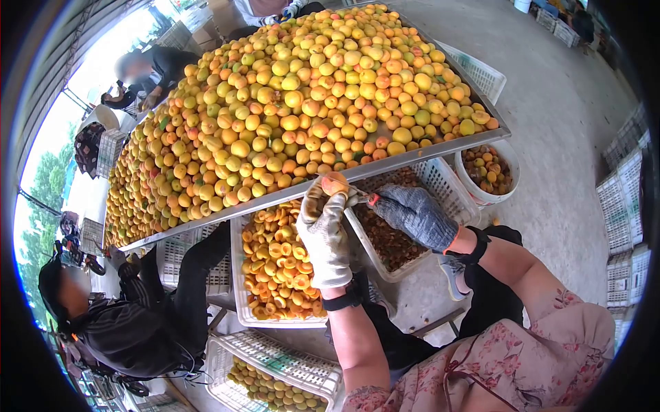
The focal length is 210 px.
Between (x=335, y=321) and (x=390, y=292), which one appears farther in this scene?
(x=390, y=292)

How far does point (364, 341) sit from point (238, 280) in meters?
0.529

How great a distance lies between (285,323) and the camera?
54.1 cm

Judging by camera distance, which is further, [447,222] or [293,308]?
[293,308]

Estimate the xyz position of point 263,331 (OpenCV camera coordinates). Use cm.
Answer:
(-32.5, 62.1, 78.0)

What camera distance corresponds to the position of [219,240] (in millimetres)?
762

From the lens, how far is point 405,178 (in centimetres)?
85.1

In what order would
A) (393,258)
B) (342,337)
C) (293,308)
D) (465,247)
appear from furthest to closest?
1. (393,258)
2. (293,308)
3. (342,337)
4. (465,247)

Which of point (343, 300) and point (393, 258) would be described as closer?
point (343, 300)

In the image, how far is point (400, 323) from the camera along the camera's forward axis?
69.3cm

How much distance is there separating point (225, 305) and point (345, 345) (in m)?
0.881

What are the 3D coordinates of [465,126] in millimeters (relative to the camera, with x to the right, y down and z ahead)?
(317, -167, 419)

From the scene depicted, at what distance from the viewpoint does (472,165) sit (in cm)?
63.3

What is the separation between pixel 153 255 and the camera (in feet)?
2.422

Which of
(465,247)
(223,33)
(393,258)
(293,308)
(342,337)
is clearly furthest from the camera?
(223,33)

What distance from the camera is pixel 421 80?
1.560 ft

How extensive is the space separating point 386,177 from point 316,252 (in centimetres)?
67.8

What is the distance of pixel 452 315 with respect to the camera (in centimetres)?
63.1

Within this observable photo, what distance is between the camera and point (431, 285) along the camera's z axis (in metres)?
0.707

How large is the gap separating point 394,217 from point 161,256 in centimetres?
111.7

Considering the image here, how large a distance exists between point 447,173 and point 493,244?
1.317 ft

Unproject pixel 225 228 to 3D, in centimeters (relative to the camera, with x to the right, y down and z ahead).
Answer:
(-48.3, 14.3, 83.7)

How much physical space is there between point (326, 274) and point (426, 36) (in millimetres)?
841
